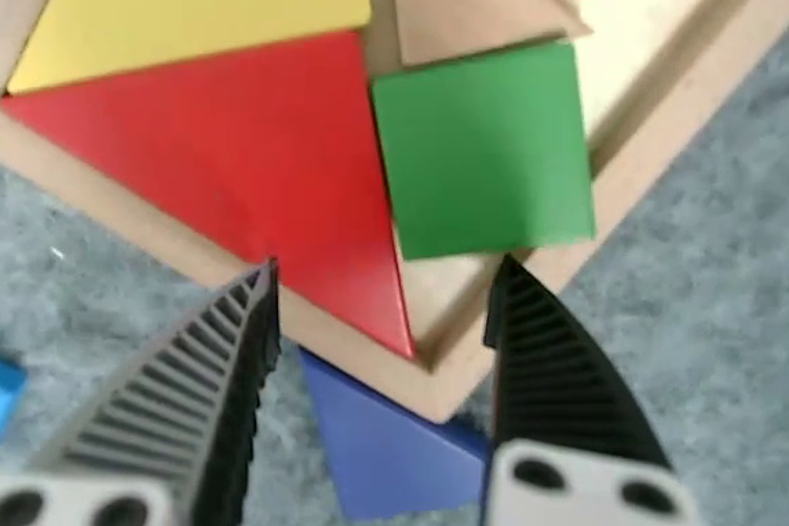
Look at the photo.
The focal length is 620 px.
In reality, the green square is 3.4 centimeters wide.
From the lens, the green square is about 10.9 centimeters away.
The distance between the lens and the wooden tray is 10.8 centimeters.
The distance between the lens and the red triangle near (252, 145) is 11.2 centimeters.
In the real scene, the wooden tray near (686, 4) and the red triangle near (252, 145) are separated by 7.9 centimeters, point to point.
